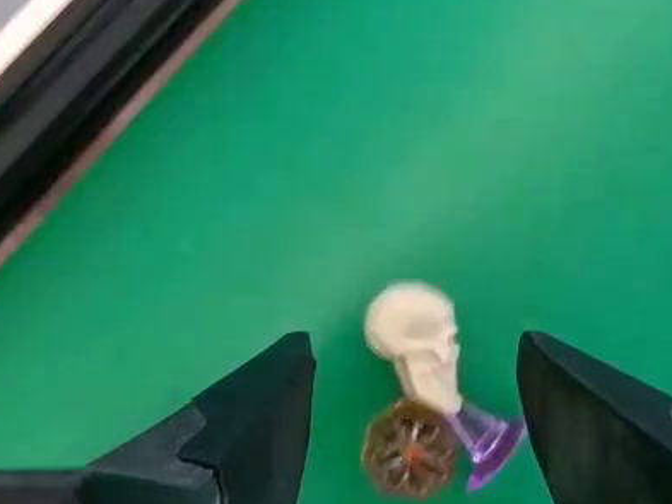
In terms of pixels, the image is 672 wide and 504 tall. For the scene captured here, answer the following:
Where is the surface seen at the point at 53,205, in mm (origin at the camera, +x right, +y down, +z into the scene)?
(-76, -12, 154)

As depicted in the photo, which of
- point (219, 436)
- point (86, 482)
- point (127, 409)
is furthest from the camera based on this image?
point (127, 409)

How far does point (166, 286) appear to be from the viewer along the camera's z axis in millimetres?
148

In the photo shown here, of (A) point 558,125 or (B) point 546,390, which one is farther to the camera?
(A) point 558,125

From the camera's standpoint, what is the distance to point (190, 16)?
16.0 cm

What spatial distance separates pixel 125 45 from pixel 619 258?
0.143 meters

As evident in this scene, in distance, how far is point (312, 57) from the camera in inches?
6.34

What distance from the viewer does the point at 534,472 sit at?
0.135m

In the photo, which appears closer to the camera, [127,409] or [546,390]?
[546,390]

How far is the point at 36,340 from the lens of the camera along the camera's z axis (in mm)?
145

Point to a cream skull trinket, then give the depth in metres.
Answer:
(411, 330), 0.130 metres

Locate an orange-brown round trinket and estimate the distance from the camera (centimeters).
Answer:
[409, 451], 13.1 centimeters

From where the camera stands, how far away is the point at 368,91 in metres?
0.158

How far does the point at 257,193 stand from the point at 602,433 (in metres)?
0.106

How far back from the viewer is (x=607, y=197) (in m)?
0.148

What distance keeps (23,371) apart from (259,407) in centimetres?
9.8

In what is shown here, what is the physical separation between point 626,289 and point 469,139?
0.059 metres

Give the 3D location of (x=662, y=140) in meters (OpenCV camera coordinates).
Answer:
(0.092, -0.031, 0.151)

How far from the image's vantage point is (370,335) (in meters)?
0.134
